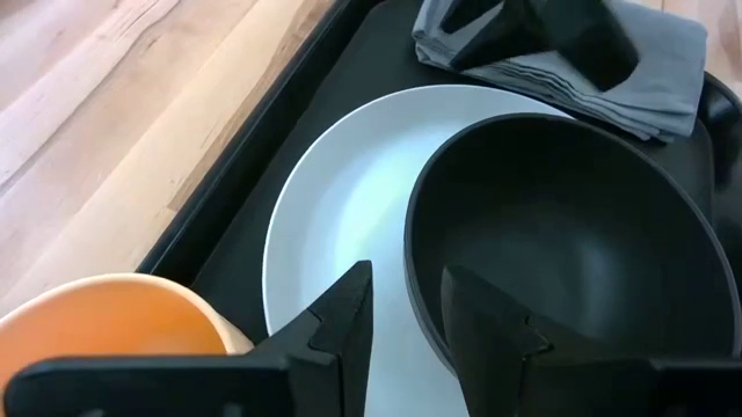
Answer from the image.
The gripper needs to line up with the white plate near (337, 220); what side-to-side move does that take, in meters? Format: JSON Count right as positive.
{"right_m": -0.033}
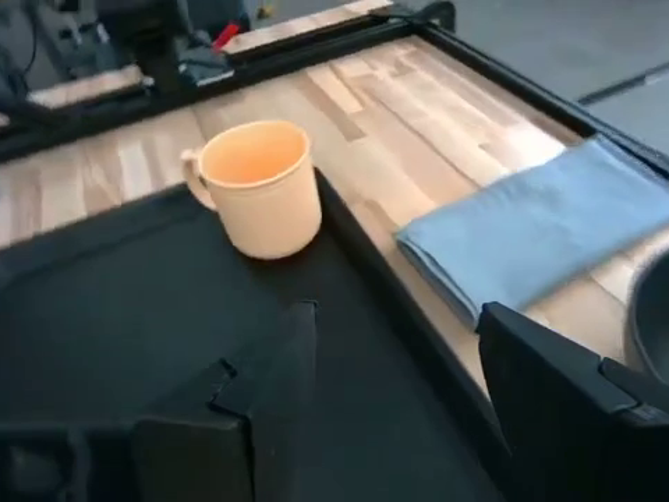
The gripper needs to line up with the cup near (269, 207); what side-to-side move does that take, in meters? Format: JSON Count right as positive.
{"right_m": -0.082}
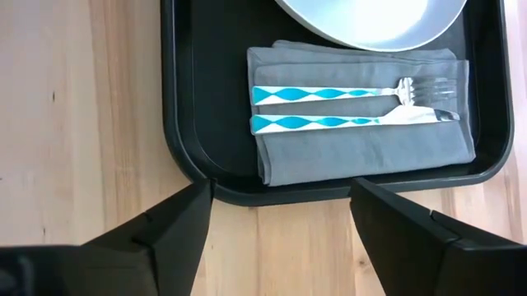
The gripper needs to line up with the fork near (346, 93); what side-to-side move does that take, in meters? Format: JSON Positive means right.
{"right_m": 0.062}
